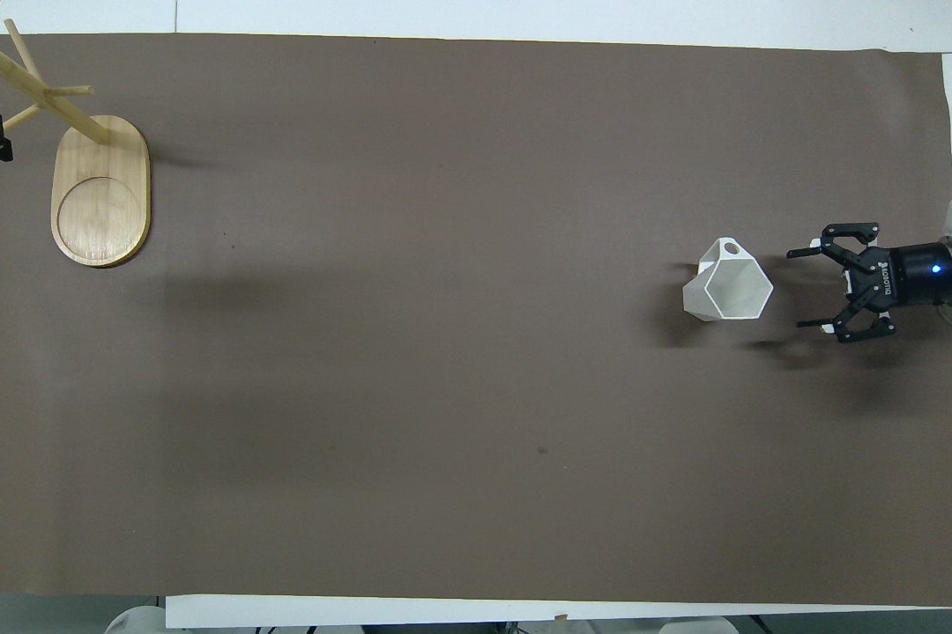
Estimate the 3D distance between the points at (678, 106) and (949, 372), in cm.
53.5
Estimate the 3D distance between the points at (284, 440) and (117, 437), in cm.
23.0
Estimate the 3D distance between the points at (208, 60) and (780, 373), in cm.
93.8
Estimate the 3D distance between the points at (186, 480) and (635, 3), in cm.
94.6
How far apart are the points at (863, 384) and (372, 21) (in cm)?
87.8
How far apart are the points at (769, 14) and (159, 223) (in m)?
0.945
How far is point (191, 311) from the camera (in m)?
0.848
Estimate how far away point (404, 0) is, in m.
0.891
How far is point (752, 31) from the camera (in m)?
0.892
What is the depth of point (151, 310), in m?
0.844
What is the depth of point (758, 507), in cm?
83.6
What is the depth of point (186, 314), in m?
0.847
